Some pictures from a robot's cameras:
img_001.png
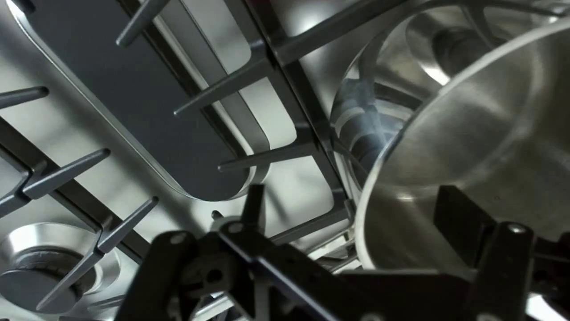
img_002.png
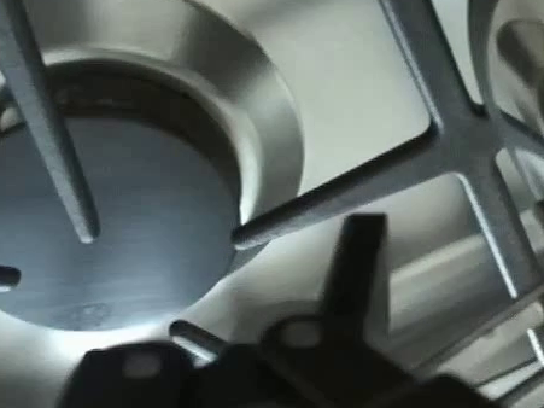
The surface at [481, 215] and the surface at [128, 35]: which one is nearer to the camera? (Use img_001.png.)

surface at [481, 215]

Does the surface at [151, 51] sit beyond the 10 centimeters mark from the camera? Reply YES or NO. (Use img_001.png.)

YES

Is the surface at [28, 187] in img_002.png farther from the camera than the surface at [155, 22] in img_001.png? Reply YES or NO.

YES

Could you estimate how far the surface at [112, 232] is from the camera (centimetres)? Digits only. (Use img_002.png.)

30.2

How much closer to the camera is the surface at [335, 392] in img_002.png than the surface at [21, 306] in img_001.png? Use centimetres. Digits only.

26.4

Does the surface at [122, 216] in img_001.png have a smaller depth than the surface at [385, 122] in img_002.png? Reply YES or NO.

NO

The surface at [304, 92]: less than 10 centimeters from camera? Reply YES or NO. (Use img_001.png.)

NO

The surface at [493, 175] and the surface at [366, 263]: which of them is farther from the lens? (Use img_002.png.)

surface at [493, 175]

